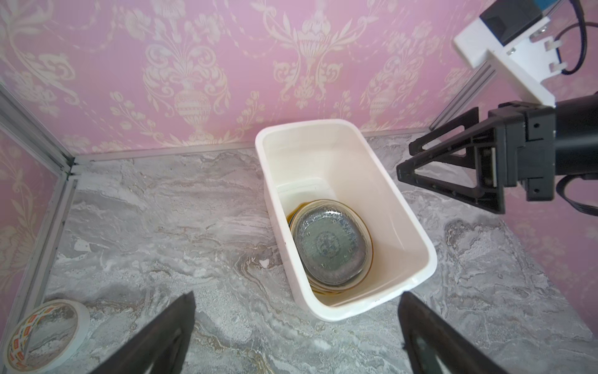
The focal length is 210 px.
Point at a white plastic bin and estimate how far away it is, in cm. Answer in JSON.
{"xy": [318, 160], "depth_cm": 53.9}
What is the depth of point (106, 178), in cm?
49.4
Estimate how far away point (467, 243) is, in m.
0.573
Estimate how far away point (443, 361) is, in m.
0.066
